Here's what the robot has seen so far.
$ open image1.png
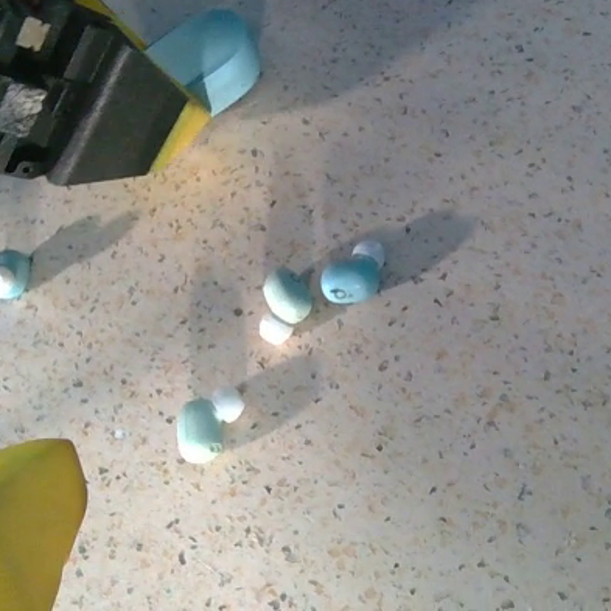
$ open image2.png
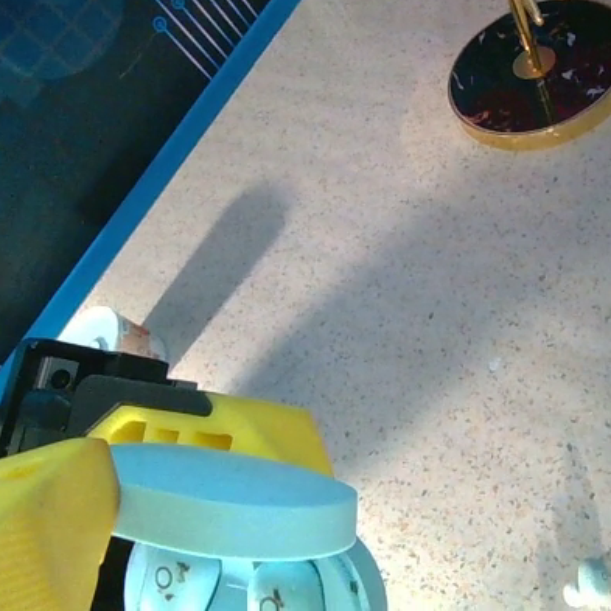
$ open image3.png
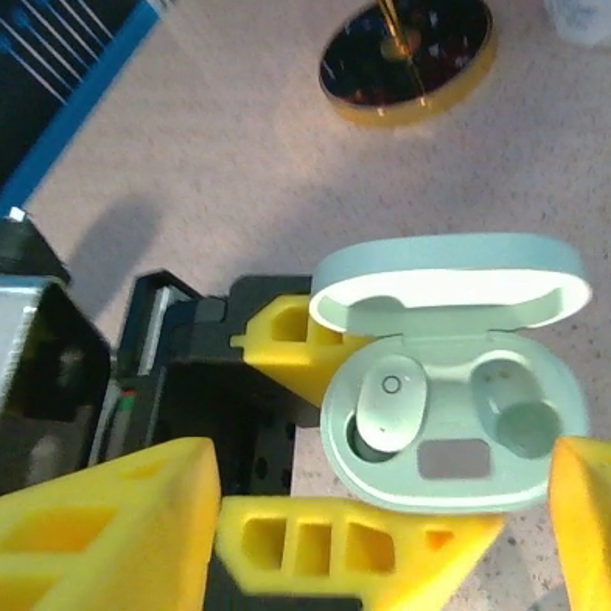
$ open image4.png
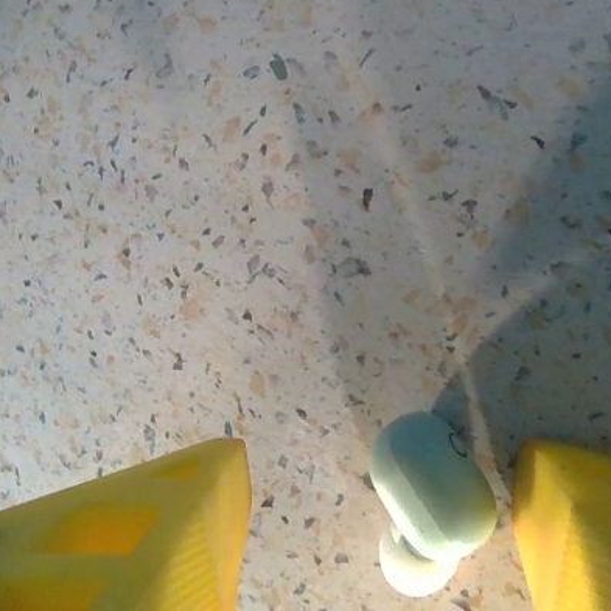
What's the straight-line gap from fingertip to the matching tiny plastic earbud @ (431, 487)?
0.9 cm

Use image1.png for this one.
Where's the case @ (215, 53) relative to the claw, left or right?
left

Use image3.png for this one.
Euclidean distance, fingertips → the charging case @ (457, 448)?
4.3 cm

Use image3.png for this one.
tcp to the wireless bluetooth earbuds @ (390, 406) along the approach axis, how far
3.8 cm

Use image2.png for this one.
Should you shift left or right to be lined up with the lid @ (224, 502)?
left

